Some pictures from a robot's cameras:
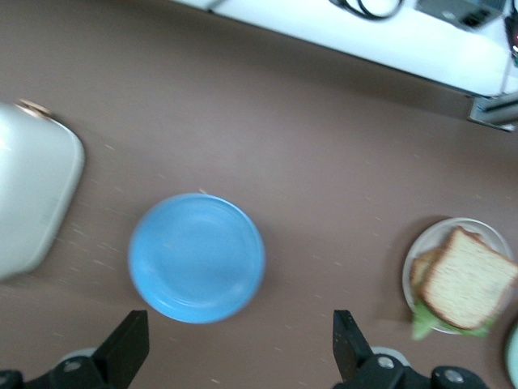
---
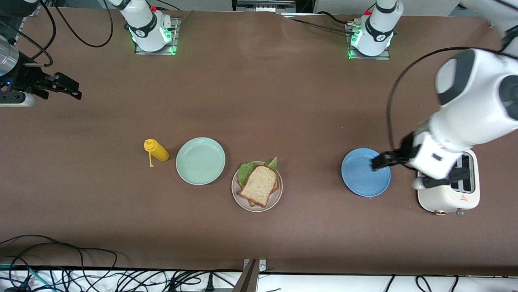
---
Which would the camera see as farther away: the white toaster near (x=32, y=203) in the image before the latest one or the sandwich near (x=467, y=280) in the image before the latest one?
Probably the sandwich.
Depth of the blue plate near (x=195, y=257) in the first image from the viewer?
Looks like 0.491 m.
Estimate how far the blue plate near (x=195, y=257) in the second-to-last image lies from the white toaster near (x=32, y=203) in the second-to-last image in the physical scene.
About 0.227 m apart.
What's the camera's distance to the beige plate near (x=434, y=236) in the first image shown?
Roughly 0.531 m.
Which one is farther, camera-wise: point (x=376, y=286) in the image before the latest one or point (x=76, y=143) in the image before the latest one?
It's point (x=376, y=286) in the image before the latest one.
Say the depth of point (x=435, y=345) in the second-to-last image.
Maybe 0.553 m.
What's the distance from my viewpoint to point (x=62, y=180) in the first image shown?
Around 0.428 m.
